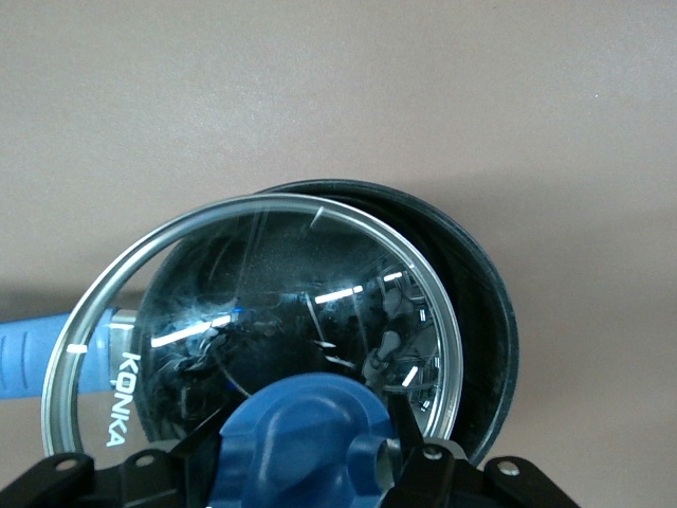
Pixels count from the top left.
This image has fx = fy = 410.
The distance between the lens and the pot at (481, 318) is 201mm.
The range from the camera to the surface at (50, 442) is 151mm.
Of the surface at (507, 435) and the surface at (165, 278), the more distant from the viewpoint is the surface at (507, 435).
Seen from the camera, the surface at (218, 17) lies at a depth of 225mm.
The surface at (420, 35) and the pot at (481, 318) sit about 164mm from each other.
